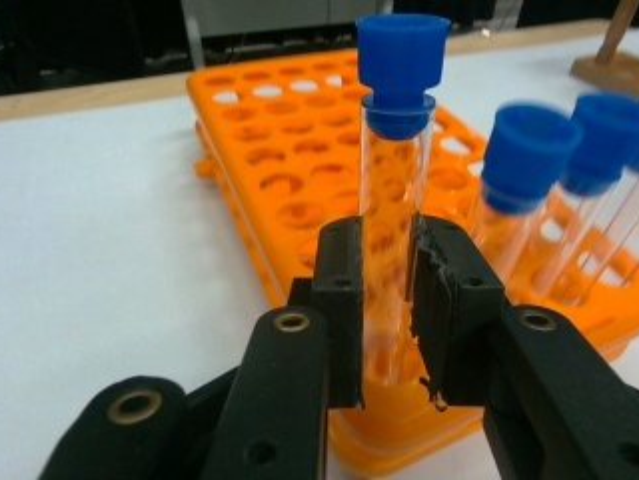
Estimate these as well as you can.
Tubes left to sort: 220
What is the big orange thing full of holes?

It is a test tube rack.

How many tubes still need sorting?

There are 220 tubes left to sort.

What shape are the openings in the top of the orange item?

The openings are round.

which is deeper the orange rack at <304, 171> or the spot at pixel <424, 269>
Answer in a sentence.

Of the orange rack at <304, 171> and the spot at pixel <424, 269>, the camera is farther from the orange rack at <304, 171>.

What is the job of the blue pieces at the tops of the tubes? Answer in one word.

Sealing

